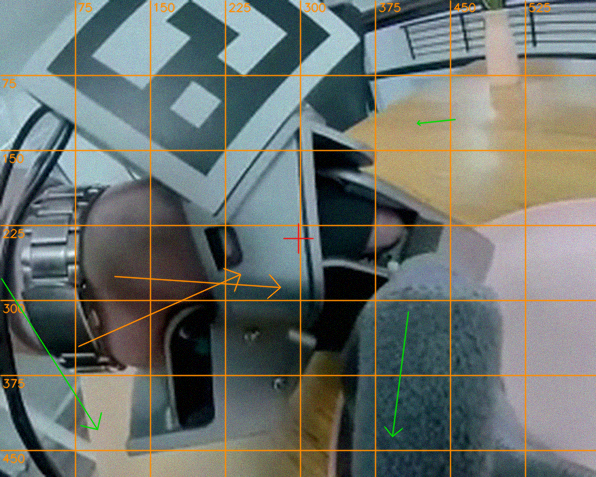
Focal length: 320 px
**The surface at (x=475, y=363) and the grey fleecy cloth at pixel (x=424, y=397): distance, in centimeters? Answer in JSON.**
{"value_cm": 1.3}

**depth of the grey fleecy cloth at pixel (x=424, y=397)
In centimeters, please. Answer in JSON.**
{"value_cm": 5.6}

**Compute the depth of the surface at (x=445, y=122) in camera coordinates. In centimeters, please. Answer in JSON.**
{"value_cm": 41.8}

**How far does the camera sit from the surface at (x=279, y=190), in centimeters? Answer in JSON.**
{"value_cm": 8.5}

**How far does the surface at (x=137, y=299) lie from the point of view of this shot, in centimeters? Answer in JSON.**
{"value_cm": 10.1}

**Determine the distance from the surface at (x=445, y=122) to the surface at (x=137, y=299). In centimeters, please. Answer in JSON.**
{"value_cm": 44.2}

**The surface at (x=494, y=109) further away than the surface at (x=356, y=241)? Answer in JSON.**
{"value": true}

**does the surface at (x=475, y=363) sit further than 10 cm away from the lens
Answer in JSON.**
{"value": false}

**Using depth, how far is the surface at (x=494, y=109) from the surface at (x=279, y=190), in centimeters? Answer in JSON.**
{"value_cm": 44.7}

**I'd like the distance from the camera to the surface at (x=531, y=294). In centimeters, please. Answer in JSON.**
{"value_cm": 13.7}

